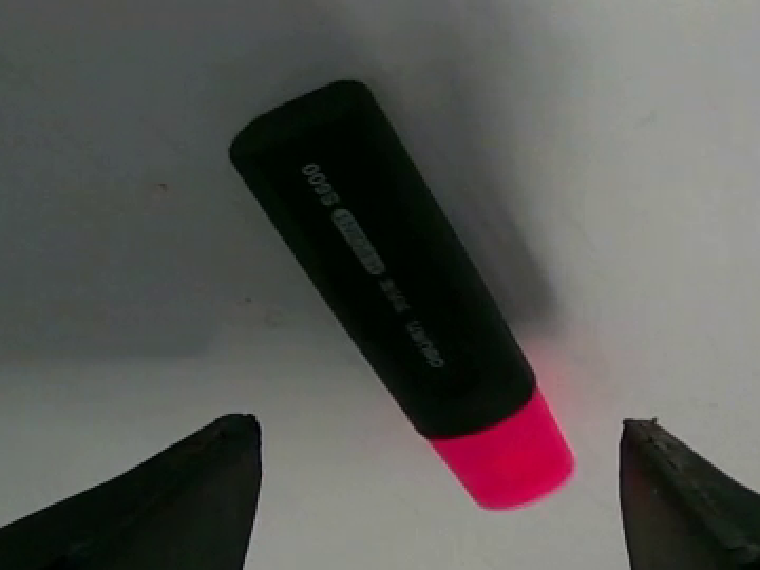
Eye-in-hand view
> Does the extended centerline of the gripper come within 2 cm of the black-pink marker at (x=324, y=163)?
no
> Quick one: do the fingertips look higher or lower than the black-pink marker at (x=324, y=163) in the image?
lower
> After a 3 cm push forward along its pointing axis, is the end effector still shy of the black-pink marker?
no
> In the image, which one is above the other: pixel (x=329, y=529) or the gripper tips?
the gripper tips
